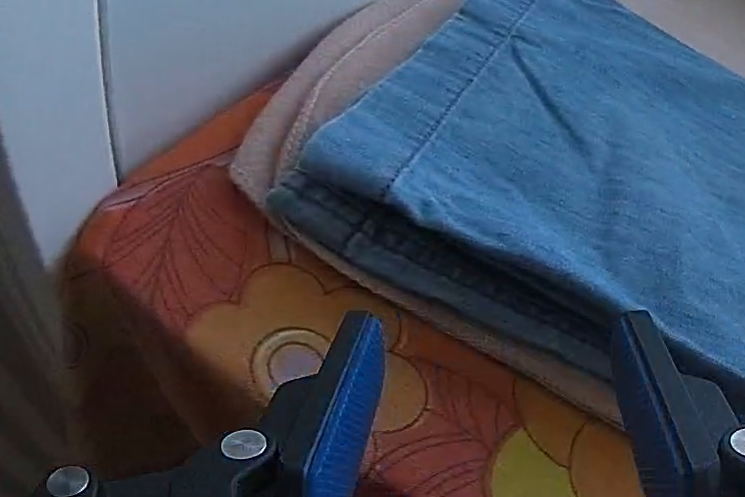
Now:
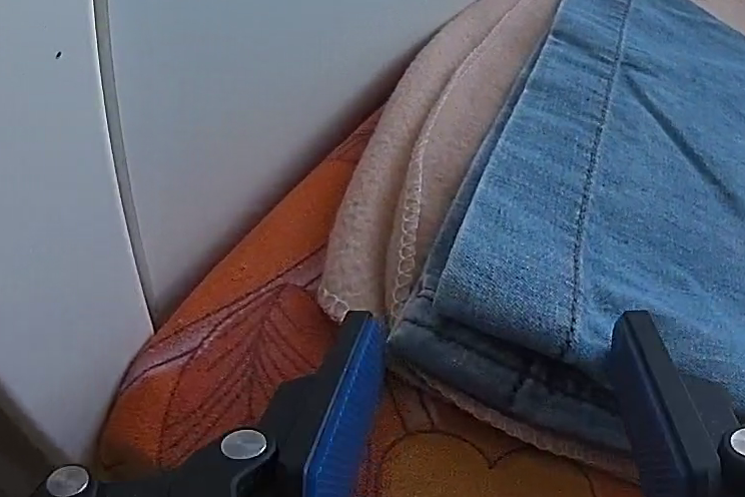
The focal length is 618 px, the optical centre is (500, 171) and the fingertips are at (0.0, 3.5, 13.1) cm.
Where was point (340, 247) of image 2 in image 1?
[250, 141]
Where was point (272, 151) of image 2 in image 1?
[214, 76]
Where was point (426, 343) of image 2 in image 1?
[289, 200]
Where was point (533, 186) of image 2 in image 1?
[395, 111]
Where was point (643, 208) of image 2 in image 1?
[488, 136]
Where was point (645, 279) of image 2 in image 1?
[472, 182]
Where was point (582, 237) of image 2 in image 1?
[425, 145]
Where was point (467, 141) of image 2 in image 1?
[365, 83]
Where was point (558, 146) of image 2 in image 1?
[428, 88]
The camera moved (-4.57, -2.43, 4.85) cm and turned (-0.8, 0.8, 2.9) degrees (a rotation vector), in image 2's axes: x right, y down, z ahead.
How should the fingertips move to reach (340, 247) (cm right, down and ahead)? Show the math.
Match in image 1: (250, 141)
Lens distortion: too large to triangulate
Estimated depth ≈ 13.0 cm
Right of the camera ≈ -3.5 cm
Down from the camera ≈ 1.7 cm
From the fingertips = (right, down, depth) - fingertips = (-3.5, 1.7, 13.0) - (0.0, 3.5, 13.1) = (-3.5, -1.8, -0.1) cm
Would closing now pinch that exact spot? maybe
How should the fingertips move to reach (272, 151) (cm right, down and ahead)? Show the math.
Match in image 1: (214, 76)
Lens distortion: too large to triangulate
Estimated depth ≈ 13.7 cm
Right of the camera ≈ -5.3 cm
Down from the camera ≈ -0.5 cm
From the fingertips = (right, down, depth) - fingertips = (-5.3, -0.5, 13.7) - (0.0, 3.5, 13.1) = (-5.3, -4.0, 0.6) cm
Would closing now pinch that exact spot? no
